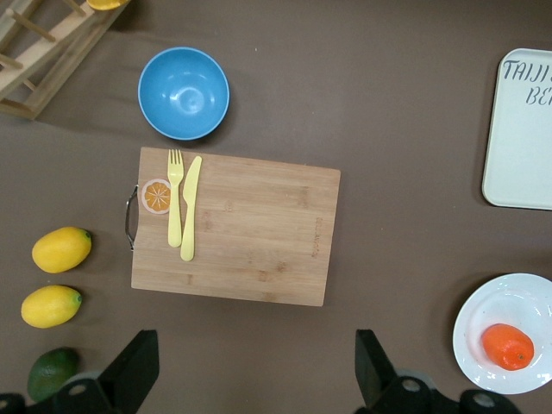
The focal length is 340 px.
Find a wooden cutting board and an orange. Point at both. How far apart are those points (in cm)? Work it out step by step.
Wooden cutting board: pixel (265, 213), depth ≈ 55.9 cm
Orange: pixel (506, 345), depth ≈ 55.8 cm
Gap in the image plane ≈ 46.4 cm
Depth gap = 55.9 - 55.8 = 0.1 cm
Total distance = √(gap in the image plane² + depth gap²) = √(46.4² + 0.1²) = 46.4 cm
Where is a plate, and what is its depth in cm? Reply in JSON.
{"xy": [516, 299], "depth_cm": 60.6}
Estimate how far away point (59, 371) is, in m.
0.531
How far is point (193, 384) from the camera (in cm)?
59.3
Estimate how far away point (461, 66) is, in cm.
56.2
